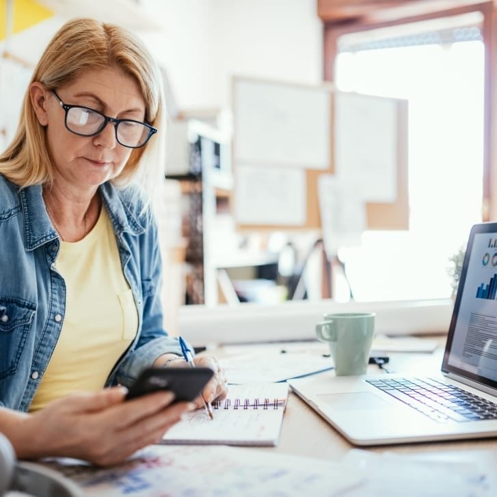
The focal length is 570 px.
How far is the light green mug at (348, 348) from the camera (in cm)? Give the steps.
Edges: (344, 313), (344, 375)
True size ~ 10.2 cm
Apparent size = 375 - 313 = 62 px
Depth = focal length * true size / apparent size = 570 * 10.2 / 62 = 93.8 cm
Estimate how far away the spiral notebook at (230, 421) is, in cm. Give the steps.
Edges: (163, 436), (279, 436)
True size ~ 14.2 cm
Apparent size = 279 - 163 = 116 px
Depth = focal length * true size / apparent size = 570 * 14.2 / 116 = 69.8 cm
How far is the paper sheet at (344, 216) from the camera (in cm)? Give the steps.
Edges: (324, 175), (333, 256)
True size ~ 37.4 cm
Apparent size = sqrt((333 - 324)**2 + (256 - 175)**2) = 81 px
Depth = focal length * true size / apparent size = 570 * 37.4 / 81 = 263.2 cm
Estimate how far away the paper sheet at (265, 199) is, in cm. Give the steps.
Edges: (233, 196), (305, 196)
True size ~ 31.3 cm
Apparent size = 305 - 233 = 72 px
Depth = focal length * true size / apparent size = 570 * 31.3 / 72 = 247.8 cm
